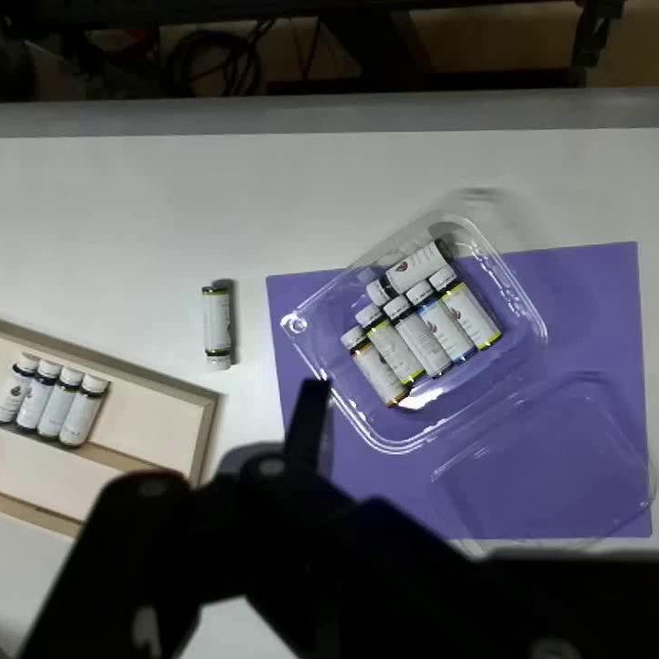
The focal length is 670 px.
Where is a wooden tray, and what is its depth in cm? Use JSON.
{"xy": [9, 472], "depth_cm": 69.6}
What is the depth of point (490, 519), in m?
0.620
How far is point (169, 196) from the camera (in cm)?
63.1
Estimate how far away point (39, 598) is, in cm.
71.7
